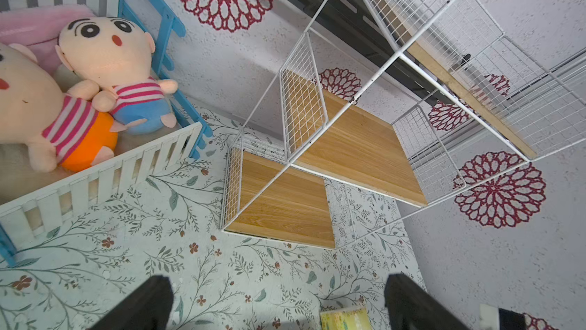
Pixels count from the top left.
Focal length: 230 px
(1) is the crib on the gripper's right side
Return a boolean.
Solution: False
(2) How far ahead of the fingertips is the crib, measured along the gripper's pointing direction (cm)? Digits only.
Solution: 13.4
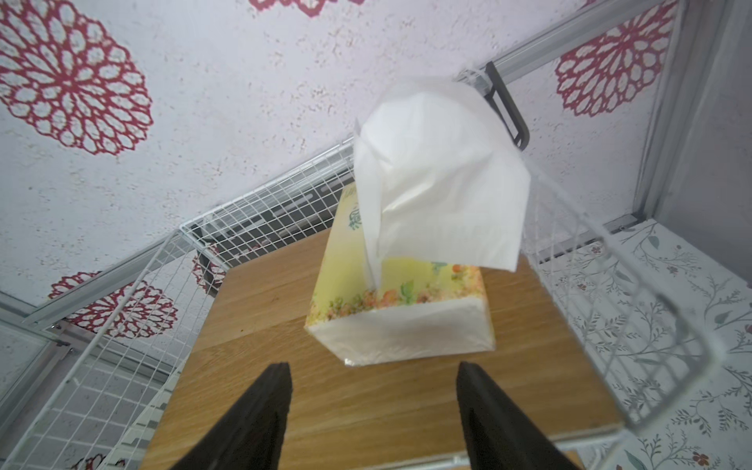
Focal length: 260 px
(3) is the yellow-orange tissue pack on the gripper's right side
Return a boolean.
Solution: True
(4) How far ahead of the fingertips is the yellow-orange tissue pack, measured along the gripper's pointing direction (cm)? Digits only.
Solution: 3.1
